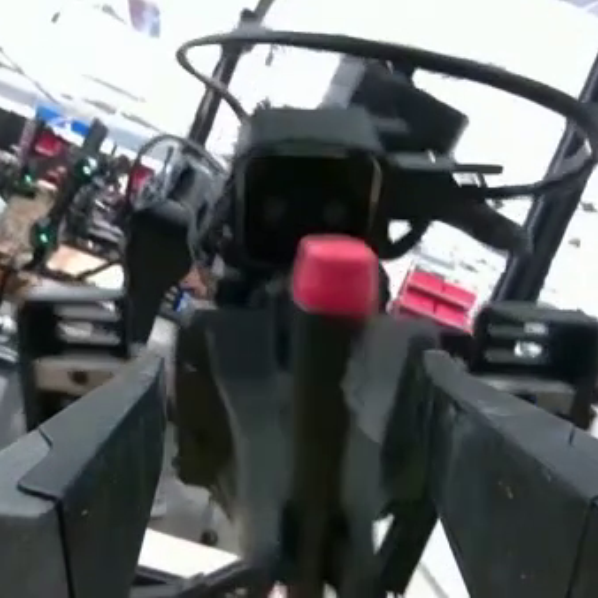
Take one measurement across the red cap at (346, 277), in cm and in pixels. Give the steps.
True size ~ 1.5 cm
Edge pixels: (295, 269), (378, 283)
Size in pixels = sqrt((378 - 295)**2 + (283 - 269)**2) = 84 px
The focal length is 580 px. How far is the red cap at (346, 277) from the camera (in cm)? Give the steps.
Depth = focal length * true size / size in pixels = 580 * 1.5 / 84 = 10.4 cm
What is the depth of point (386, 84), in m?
0.23
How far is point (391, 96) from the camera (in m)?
0.23
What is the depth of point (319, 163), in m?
0.18
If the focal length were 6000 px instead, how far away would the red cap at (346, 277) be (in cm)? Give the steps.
Depth = focal length * true size / size in pixels = 6000 * 1.5 / 84 = 107.1 cm
